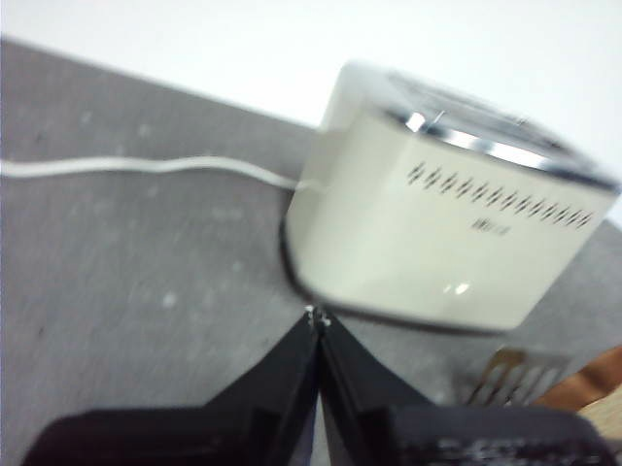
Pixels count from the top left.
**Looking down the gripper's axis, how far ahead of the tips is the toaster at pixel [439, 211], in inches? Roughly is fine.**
Close to 8 in.

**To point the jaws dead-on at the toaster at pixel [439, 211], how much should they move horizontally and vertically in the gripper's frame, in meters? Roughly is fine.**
The gripper should go 0.09 m right and 0.03 m down.

